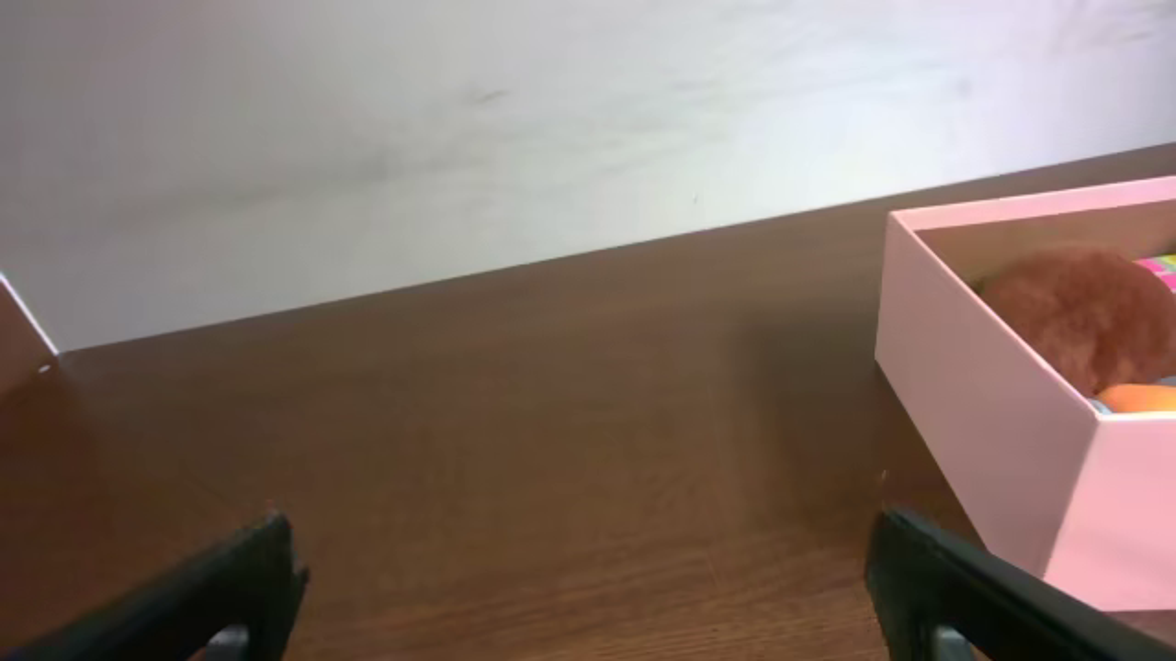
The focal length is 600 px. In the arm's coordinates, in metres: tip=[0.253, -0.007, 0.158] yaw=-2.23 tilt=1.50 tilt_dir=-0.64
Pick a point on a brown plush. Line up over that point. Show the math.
Brown plush: pixel (1085, 303)
Spot straight below the gripper: below the image
Offset right in the image ~ 0.231 m
Offset up in the image ~ 0.194 m
Image right, in the arm's axes = (cos(yaw), sin(yaw)) = (cos(-2.23), sin(-2.23)) = (-0.612, -0.790)
Image up, in the arm's axes = (-sin(yaw), cos(yaw)) = (0.790, -0.612)
Move = offset right * image right + offset up * image up = 0.231 * (-0.612, -0.790) + 0.194 * (0.790, -0.612) = (0.012, -0.301) m
Target = tip + move = (0.253, -0.007) + (0.012, -0.301) = (0.265, -0.308) m
Distance to move = sqrt(0.012**2 + (-0.301)**2) = 0.301 m
Lined up to begin with (within 0.02 m)? 0.301 >= 0.02, so no
